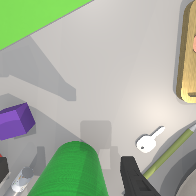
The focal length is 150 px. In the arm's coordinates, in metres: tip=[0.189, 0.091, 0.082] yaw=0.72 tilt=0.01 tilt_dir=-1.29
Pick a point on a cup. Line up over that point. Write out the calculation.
Cup: pixel (72, 173)
Going straight down, the gripper lands at: (76, 120)
Offset right in the image ≈ 0.003 m
Offset up in the image ≈ -0.021 m
Image right, in the arm's axes = (cos(yaw), sin(yaw)) = (cos(0.72), sin(0.72)) = (0.752, 0.659)
Image up, in the arm's axes = (-sin(yaw), cos(yaw)) = (-0.659, 0.752)
Move = offset right × image right + offset up × image up = 0.003 × (0.752, 0.659) + (-0.021) × (-0.659, 0.752) = (0.016, -0.014) m
Goal = tip + move = (0.189, 0.091) + (0.016, -0.014) = (0.205, 0.077) m
Distance to move = √(0.016² + (-0.014)²) = 0.021 m
Already lined up (within 0.02 m)? 0.021 ≥ 0.02, so no
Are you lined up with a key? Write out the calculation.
Key: pixel (148, 141)
Going straight down, the gripper lands at: (76, 120)
Offset right in the image ≈ 0.094 m
Offset up in the image ≈ -0.028 m
Image right, in the arm's axes = (cos(yaw), sin(yaw)) = (cos(0.72), sin(0.72)) = (0.752, 0.659)
Image up, in the arm's axes = (-sin(yaw), cos(yaw)) = (-0.659, 0.752)
Move = offset right × image right + offset up × image up = 0.094 × (0.752, 0.659) + (-0.028) × (-0.659, 0.752) = (0.089, 0.041) m
Goal = tip + move = (0.189, 0.091) + (0.089, 0.041) = (0.278, 0.132) m
Distance to move = √(0.089² + 0.041²) = 0.098 m
Lined up (within 0.02 m)? 0.098 ≥ 0.02, so no
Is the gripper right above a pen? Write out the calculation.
Pen: pixel (170, 151)
Going straight down, the gripper lands at: (76, 120)
Offset right in the image ≈ 0.122 m
Offset up in the image ≈ -0.042 m
Image right, in the arm's axes = (cos(yaw), sin(yaw)) = (cos(0.72), sin(0.72)) = (0.752, 0.659)
Image up, in the arm's axes = (-sin(yaw), cos(yaw)) = (-0.659, 0.752)
Move = offset right × image right + offset up × image up = 0.122 × (0.752, 0.659) + (-0.042) × (-0.659, 0.752) = (0.119, 0.049) m
Goal = tip + move = (0.189, 0.091) + (0.119, 0.049) = (0.308, 0.140) m
Distance to move = √(0.119² + 0.049²) = 0.129 m
Lined up (within 0.02 m)? 0.129 ≥ 0.02, so no
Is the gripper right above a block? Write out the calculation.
Block: pixel (13, 121)
Going straight down, the gripper lands at: (76, 120)
Offset right in the image ≈ -0.066 m
Offset up in the image ≈ 0.011 m
Image right, in the arm's axes = (cos(yaw), sin(yaw)) = (cos(0.72), sin(0.72)) = (0.752, 0.659)
Image up, in the arm's axes = (-sin(yaw), cos(yaw)) = (-0.659, 0.752)
Move = offset right × image right + offset up × image up = -0.066 × (0.752, 0.659) + 0.011 × (-0.659, 0.752) = (-0.057, -0.035) m
Goal = tip + move = (0.189, 0.091) + (-0.057, -0.035) = (0.132, 0.056) m
Distance to move = √((-0.057)² + (-0.035)²) = 0.067 m
Lined up (within 0.02 m)? 0.067 ≥ 0.02, so no
